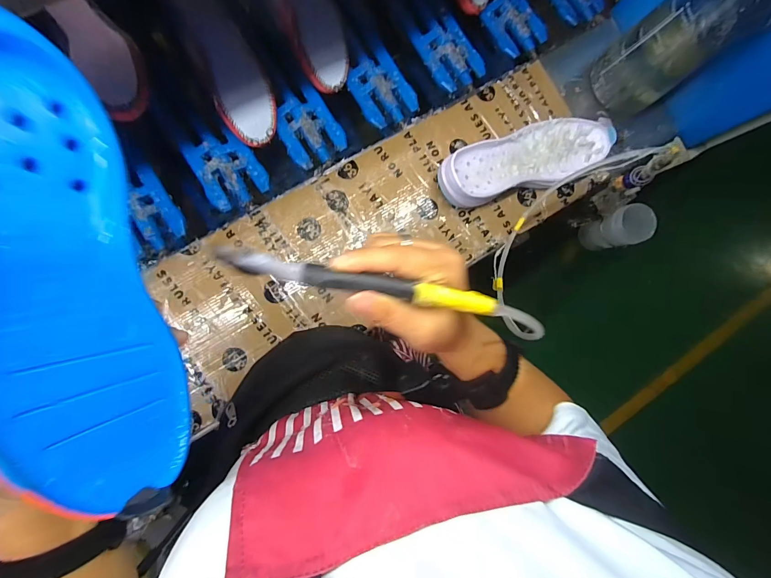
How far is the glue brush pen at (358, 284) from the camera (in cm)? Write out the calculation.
Opposite edges: (216, 249), (542, 325)
Physical size across the line of sight ≈ 20.4 cm
Size in the image = √((542 − 216)² + (325 − 249)²) = 335 px
Focal length ≈ 350 px
Distance = focal length × physical size / size in the image = 350 × 20.4 / 335 = 21.3 cm
